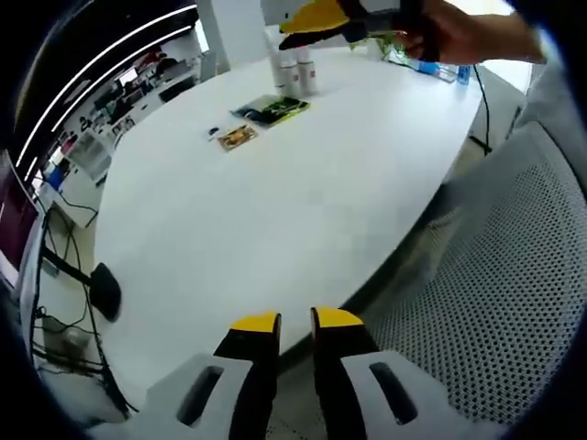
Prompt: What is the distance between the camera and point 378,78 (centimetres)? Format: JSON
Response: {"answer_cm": 45.2}

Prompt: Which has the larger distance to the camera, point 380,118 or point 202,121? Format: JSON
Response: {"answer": "point 202,121"}

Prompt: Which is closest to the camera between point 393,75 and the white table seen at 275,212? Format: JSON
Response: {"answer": "white table seen at 275,212"}

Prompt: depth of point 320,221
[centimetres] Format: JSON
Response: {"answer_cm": 19.1}

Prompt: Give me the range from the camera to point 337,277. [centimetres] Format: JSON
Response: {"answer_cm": 15.8}

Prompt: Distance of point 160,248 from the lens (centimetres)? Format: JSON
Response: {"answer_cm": 19.8}

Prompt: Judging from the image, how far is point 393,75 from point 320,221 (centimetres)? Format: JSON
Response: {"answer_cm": 67.2}

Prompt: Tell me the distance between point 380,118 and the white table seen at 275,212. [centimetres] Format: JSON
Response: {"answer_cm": 26.1}

